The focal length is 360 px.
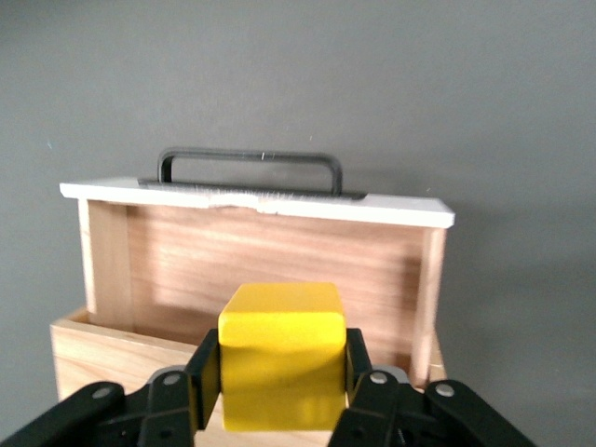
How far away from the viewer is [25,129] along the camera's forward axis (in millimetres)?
510

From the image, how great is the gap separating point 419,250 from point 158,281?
0.273 meters

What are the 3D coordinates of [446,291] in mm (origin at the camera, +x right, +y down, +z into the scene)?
(180, 81, 442)

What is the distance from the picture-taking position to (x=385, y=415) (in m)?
0.094

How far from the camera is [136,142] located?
48.0 centimetres

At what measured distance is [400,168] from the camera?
0.420m

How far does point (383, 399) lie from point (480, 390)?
0.447 m

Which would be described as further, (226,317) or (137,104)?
(137,104)

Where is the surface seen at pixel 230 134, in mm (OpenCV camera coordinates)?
(-88, -113, 452)

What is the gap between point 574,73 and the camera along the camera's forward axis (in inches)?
14.33

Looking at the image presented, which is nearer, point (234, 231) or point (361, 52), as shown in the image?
point (234, 231)

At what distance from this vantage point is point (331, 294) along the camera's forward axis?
170 millimetres

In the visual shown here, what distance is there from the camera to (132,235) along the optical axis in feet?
1.259

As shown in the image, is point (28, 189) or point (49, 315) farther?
point (49, 315)

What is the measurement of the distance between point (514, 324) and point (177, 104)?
1.640 ft

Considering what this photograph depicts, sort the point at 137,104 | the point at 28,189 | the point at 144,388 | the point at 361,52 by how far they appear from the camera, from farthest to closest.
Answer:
the point at 28,189, the point at 137,104, the point at 361,52, the point at 144,388

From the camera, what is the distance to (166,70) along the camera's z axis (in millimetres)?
448

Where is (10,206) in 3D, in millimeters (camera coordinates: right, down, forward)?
(-445, -29, 547)

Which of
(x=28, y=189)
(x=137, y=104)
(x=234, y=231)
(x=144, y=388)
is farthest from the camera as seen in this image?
(x=28, y=189)

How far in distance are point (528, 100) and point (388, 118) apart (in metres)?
0.145

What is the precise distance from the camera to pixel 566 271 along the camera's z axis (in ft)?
1.344

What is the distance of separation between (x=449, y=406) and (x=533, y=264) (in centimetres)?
38.9

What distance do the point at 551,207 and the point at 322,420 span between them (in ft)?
1.259
